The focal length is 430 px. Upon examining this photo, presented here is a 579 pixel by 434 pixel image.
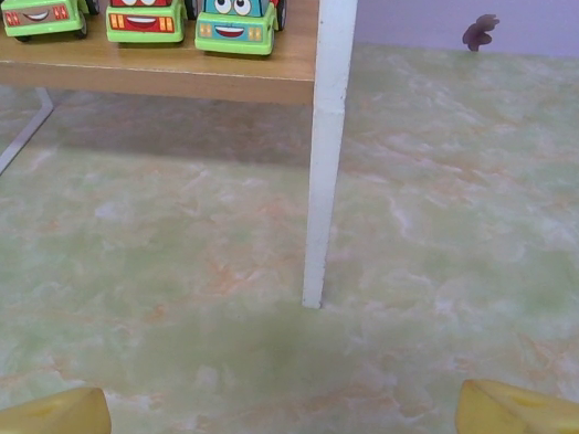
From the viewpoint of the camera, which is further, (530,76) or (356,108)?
(530,76)

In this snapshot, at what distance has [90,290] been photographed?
286 mm

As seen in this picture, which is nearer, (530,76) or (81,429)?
(81,429)

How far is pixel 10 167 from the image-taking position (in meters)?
0.367

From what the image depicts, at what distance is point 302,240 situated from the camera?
319 millimetres

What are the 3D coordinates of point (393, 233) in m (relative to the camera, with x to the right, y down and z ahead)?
(0.078, 0.013, 0.325)

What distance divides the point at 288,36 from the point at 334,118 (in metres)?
0.046

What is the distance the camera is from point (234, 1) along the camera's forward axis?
157 mm

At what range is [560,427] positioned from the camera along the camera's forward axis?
71 mm

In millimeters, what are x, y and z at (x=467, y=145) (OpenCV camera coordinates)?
(161, -65, 397)

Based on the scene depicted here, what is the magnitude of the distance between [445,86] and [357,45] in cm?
12.1

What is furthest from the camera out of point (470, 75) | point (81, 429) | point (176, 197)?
point (470, 75)

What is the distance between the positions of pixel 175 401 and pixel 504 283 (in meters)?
0.229

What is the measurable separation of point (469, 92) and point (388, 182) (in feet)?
0.567

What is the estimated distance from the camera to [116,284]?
29.0cm

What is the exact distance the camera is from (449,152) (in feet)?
1.279

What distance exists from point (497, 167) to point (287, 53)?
0.893ft

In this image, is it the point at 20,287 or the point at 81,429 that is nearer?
the point at 81,429

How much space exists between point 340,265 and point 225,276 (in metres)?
0.081

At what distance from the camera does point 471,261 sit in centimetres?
30.9

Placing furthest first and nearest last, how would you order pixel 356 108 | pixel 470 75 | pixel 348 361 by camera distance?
1. pixel 470 75
2. pixel 356 108
3. pixel 348 361

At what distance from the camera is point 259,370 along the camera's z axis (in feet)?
0.825

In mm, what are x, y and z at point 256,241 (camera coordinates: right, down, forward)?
(-24, 18, 317)
